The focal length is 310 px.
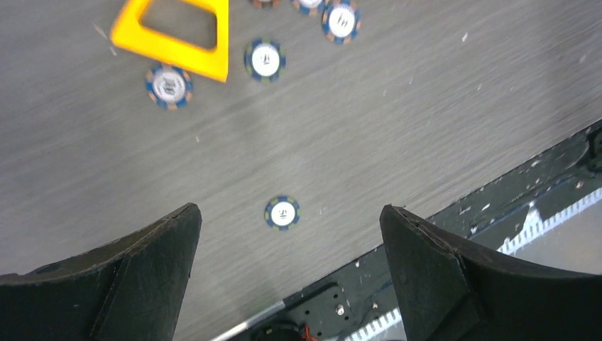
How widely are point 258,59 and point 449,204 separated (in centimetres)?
30.1

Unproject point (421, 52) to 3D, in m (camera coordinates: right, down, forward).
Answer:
(0.133, -0.132, 0.338)

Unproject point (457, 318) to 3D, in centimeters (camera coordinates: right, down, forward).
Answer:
(4.2, 3.9, 8.1)

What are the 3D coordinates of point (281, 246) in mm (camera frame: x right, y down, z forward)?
(-23, 88, 357)

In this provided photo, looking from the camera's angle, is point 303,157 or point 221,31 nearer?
point 221,31

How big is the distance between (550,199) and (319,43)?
0.409 meters

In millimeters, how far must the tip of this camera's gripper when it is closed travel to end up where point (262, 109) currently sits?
184

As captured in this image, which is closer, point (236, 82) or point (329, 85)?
point (236, 82)

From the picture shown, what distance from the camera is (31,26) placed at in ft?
0.810

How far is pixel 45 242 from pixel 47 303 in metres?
0.312

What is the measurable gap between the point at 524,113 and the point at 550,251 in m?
0.238

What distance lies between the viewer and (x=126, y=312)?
8.1cm

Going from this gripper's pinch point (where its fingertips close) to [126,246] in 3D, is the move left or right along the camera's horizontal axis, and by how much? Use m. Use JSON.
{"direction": "left", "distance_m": 0.048}

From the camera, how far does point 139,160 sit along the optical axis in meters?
0.294

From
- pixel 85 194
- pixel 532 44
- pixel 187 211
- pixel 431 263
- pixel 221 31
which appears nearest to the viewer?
pixel 431 263

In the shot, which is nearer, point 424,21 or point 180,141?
point 180,141

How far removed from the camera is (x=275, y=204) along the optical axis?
0.340 metres

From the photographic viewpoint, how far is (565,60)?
391 mm

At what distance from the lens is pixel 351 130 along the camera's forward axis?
341 mm

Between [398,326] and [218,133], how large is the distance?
1.187ft

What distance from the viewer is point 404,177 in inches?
14.76

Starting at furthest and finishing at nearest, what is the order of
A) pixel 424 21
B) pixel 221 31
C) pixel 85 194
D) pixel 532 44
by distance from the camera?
pixel 532 44 → pixel 424 21 → pixel 85 194 → pixel 221 31

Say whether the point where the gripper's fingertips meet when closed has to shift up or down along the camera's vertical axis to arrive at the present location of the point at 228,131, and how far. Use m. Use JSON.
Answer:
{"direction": "up", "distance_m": 0.059}

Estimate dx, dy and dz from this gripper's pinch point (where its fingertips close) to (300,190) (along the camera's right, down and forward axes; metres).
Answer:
(0.003, 0.002, 0.195)

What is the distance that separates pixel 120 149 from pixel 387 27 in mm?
294

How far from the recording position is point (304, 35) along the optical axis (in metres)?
0.302

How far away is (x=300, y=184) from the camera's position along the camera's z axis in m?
0.342
